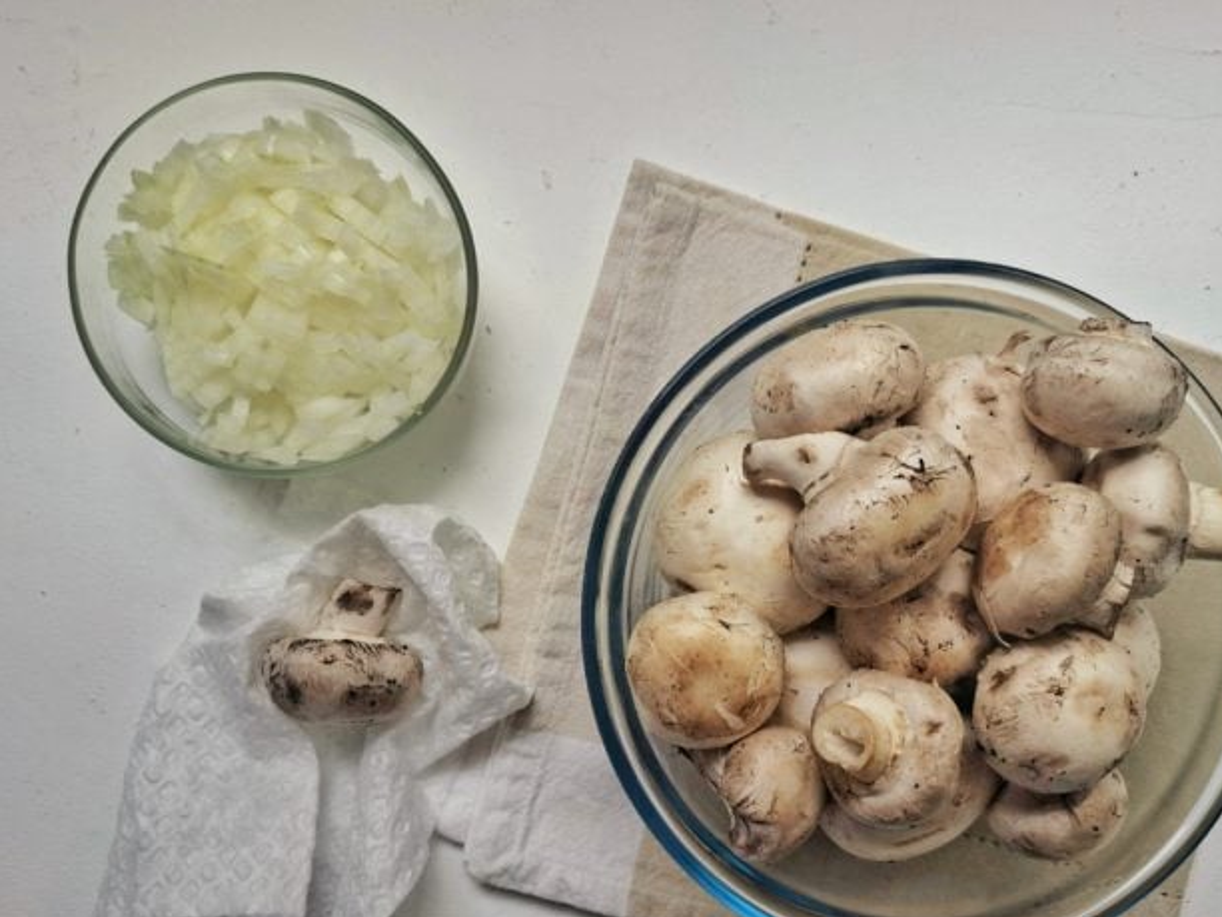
- Give me the direct distance from the white button mushroom near (869, 508) to the spot at (198, 860). (Unit: centimetres) A rough figure will do. Say it as you would aloud.
- twenty-seven centimetres
- Measure the straight-line distance from the white paper towel near (288, 778) to the folded cloth napkin near (558, 752). (Unit: centimetres) A rough figure will do. Say it as you would aloud.
- nine centimetres
- What's the range from the camera to the large glass bowl near (965, 872)? (Unit: centimetres) A rough figure will do. Say it as you would aloud.
- fifty-six centimetres
- Measure the straight-line distance from the large glass bowl near (965, 872) to the spot at (378, 528). (Unit: centimetres) A rough figure will do. Say it as you would aloud.
- twenty-two centimetres
- Length of the straight line joining the spot at (480, 156) and the spot at (12, 12)? (Unit: centimetres) A rough figure will do. Say it as you would aloud.
- seventeen centimetres
- Depth to the folded cloth napkin near (558, 752), please. (Unit: centimetres) A rough figure will do. Say it as you would aloud.
- sixty-one centimetres
- What's the camera depth reading for the white button mushroom near (869, 508)? (Unit: centimetres) A rough figure will do. Say it as you would aloud.
- forty-eight centimetres
